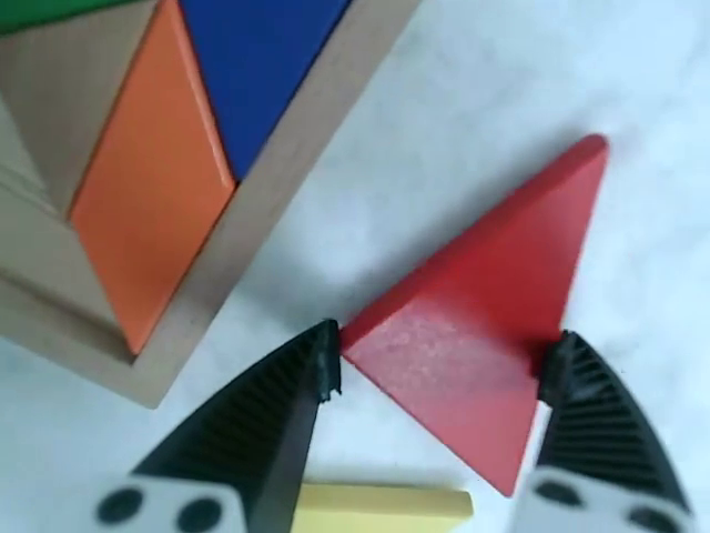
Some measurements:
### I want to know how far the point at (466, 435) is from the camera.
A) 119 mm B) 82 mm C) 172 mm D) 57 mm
A

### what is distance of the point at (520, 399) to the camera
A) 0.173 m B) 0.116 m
B

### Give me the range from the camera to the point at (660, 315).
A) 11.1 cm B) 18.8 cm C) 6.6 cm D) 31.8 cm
A

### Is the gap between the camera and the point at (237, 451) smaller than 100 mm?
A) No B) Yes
B

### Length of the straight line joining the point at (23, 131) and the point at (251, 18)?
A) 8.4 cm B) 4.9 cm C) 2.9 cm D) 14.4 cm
B

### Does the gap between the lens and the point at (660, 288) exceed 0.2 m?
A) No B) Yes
A

